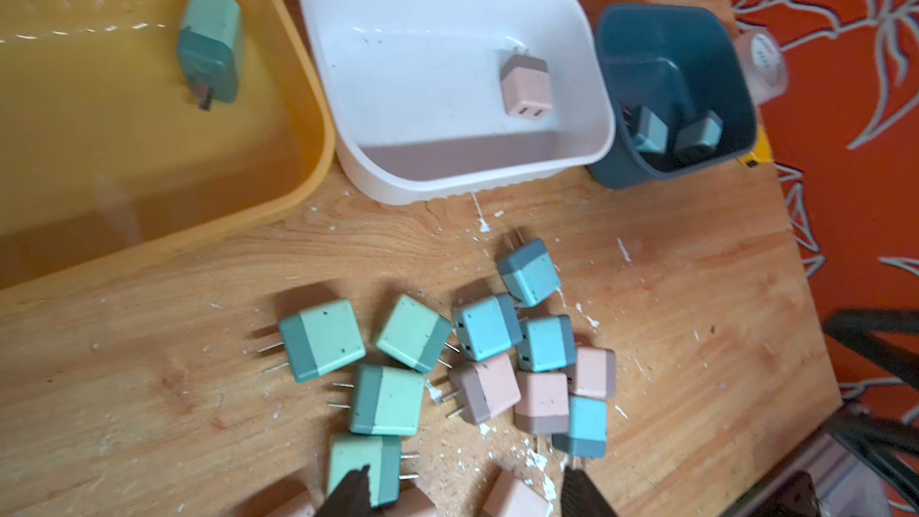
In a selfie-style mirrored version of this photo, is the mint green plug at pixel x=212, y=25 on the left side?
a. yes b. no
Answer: b
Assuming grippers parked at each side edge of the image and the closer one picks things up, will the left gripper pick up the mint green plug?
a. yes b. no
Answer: a
